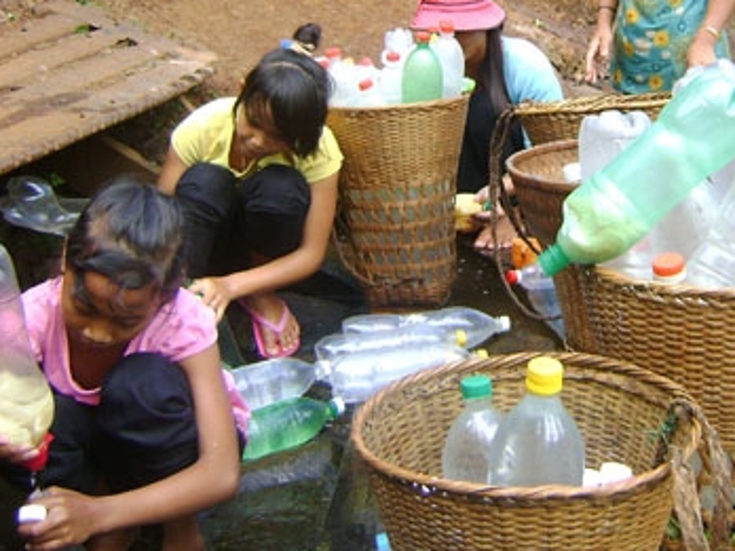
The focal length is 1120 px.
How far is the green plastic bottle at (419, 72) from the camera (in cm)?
323.0
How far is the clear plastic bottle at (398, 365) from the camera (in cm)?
287.7
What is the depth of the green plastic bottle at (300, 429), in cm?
261.9
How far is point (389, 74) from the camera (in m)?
3.34
